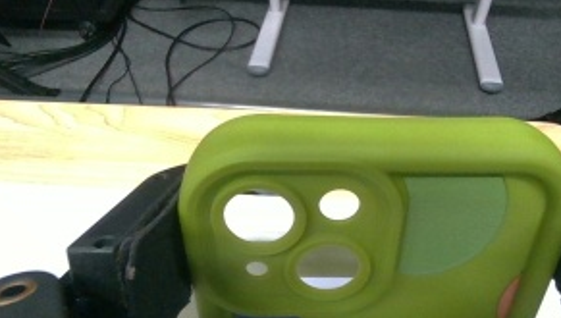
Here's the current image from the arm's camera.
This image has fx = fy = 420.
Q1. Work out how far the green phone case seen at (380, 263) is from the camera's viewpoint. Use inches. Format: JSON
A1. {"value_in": 3.1}

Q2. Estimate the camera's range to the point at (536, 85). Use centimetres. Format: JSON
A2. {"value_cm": 131.1}

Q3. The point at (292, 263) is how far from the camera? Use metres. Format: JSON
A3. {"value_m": 0.082}

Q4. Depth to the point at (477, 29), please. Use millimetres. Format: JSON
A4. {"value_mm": 1459}

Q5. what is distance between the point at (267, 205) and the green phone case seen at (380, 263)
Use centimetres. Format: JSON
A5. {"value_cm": 17.4}

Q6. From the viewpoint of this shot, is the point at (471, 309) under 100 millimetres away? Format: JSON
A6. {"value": true}

